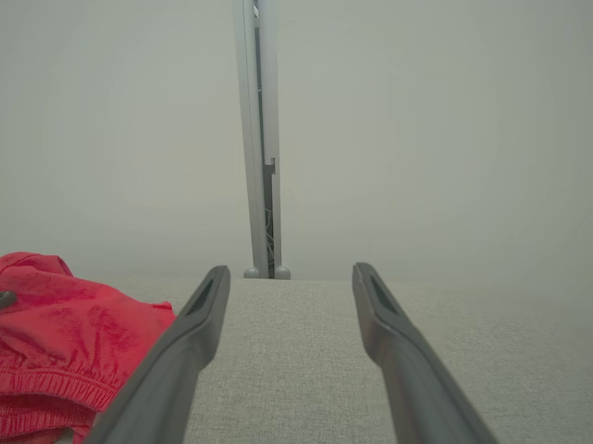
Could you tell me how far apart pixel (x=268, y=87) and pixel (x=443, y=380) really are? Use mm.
Around 635 millimeters.
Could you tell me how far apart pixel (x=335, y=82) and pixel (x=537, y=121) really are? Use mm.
Around 400 millimeters.
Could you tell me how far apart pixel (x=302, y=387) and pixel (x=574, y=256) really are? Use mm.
Around 766 millimeters.
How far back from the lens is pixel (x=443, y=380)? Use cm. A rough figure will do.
Somewhere near 6 centimeters.
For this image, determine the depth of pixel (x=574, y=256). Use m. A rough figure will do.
Looks like 0.68 meters.
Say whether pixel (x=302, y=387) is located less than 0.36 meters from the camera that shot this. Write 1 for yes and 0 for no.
1
